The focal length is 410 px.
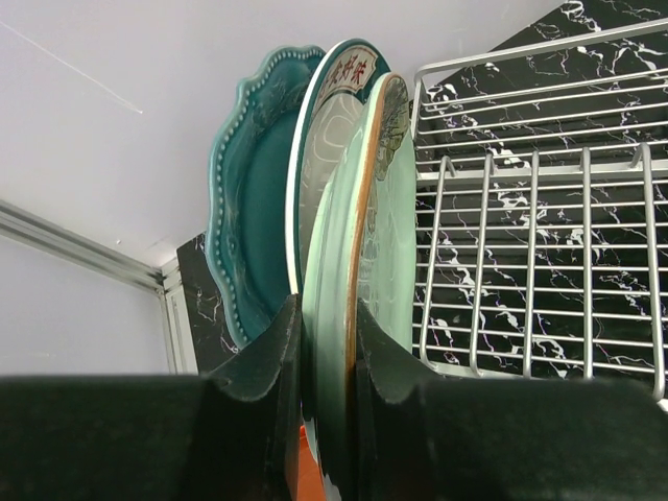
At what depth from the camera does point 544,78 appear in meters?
0.550

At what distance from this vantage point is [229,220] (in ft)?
0.612

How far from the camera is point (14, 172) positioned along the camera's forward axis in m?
0.493

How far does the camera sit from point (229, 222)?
0.187 meters

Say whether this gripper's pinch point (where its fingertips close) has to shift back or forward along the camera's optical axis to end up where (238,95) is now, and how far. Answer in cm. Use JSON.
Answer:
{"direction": "forward", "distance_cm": 3.1}

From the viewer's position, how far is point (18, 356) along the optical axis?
0.462 metres

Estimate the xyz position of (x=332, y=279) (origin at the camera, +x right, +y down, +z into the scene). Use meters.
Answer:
(-0.001, 0.007, 0.113)

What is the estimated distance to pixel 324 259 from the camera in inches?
4.64

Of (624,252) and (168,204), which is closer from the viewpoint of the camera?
(624,252)

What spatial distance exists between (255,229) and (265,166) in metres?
0.035

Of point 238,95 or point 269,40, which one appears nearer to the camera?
point 238,95

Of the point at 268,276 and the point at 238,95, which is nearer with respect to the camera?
the point at 238,95

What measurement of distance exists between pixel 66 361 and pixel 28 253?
6.16 inches

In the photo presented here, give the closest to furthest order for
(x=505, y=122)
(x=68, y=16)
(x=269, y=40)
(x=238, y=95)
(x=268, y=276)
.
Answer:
(x=238, y=95)
(x=268, y=276)
(x=68, y=16)
(x=269, y=40)
(x=505, y=122)

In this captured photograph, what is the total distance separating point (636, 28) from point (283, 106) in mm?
551

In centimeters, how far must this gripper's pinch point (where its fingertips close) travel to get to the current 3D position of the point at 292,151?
6.3

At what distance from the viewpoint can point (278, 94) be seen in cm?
21.0

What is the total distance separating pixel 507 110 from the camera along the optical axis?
55.4 cm

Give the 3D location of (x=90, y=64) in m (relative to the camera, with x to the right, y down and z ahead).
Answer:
(-0.260, -0.202, 0.427)

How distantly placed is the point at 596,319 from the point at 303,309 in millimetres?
411

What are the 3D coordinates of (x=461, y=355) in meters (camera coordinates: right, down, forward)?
(0.142, 0.114, 0.457)

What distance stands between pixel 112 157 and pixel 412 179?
0.439 m

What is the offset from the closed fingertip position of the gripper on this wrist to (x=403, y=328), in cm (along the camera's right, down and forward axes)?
(4.2, 2.5, 9.4)

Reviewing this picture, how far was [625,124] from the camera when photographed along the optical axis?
480 millimetres

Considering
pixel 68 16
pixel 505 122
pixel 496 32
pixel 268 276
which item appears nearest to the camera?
pixel 268 276

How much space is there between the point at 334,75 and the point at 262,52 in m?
0.343

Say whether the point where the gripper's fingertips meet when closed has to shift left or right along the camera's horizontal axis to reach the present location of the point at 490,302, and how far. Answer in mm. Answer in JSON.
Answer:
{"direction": "right", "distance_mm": 180}
